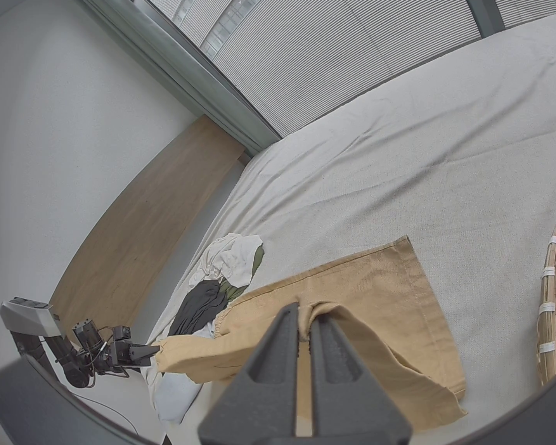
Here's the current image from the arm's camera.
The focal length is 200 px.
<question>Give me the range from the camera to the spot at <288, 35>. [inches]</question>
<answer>around 31.0 in</answer>
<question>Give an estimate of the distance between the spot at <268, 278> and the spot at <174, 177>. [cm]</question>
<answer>around 90.8 cm</answer>
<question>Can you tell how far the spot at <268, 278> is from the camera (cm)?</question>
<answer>around 48.7 cm</answer>
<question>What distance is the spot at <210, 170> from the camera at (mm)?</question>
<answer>around 1222 mm</answer>
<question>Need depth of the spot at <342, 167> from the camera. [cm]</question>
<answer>around 52.4 cm</answer>
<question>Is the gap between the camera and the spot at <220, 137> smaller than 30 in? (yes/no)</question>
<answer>no</answer>
